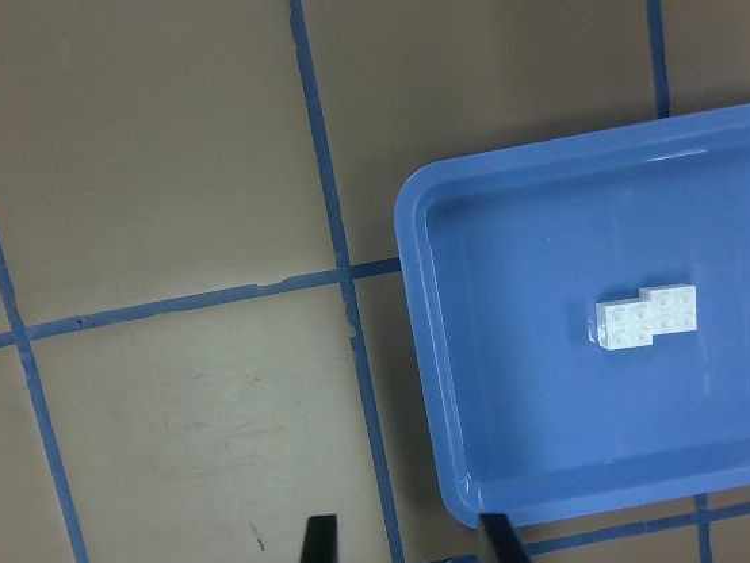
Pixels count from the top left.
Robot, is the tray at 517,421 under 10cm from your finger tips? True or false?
false
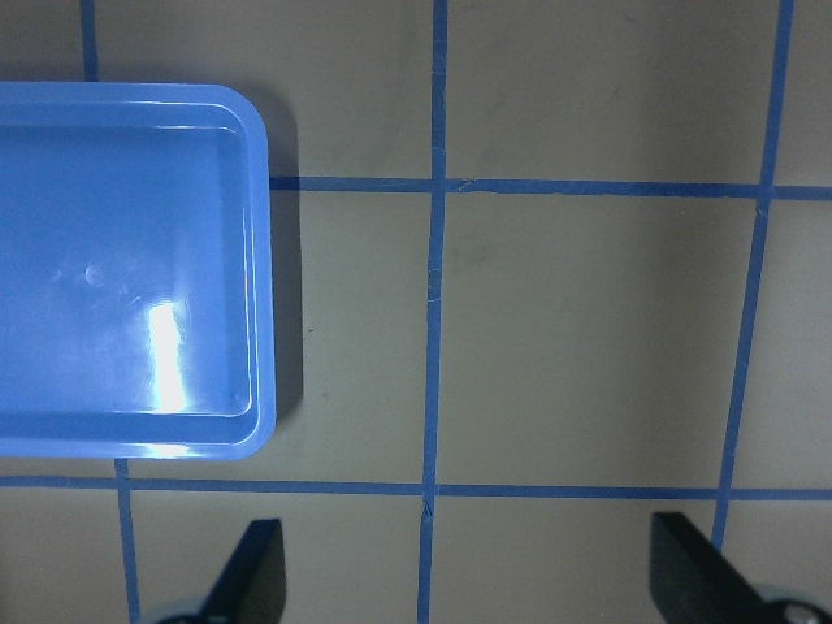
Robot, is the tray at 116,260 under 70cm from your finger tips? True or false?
true
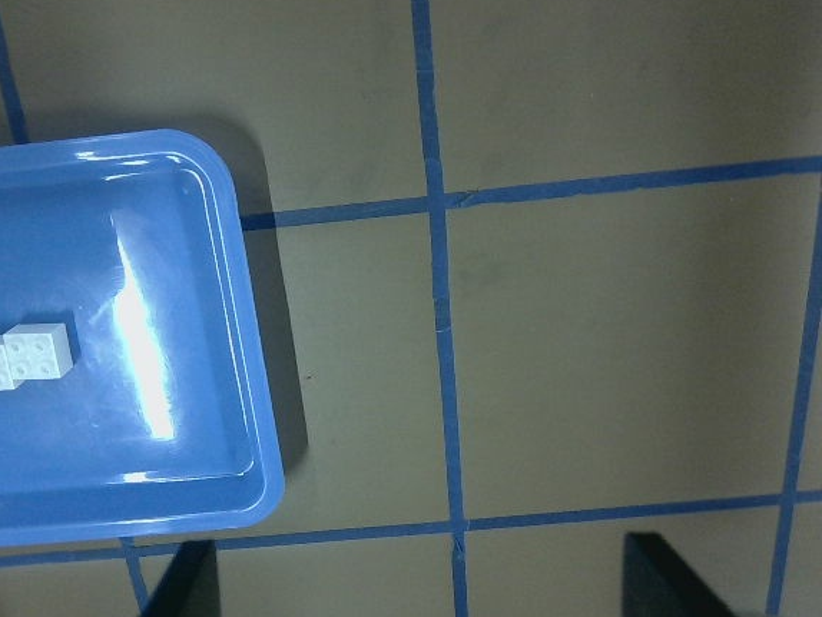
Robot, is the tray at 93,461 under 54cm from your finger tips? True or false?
true
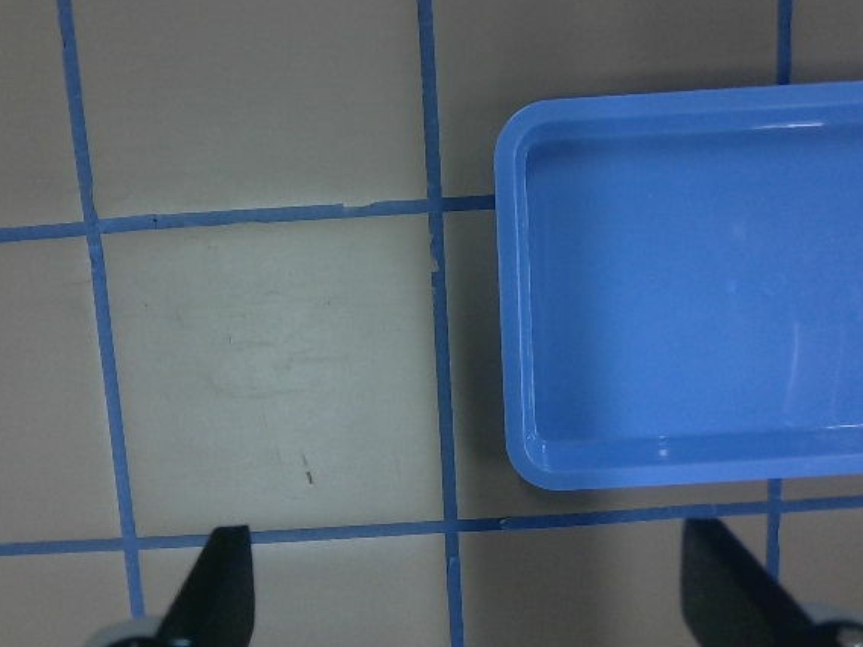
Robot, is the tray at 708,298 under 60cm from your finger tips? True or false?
true
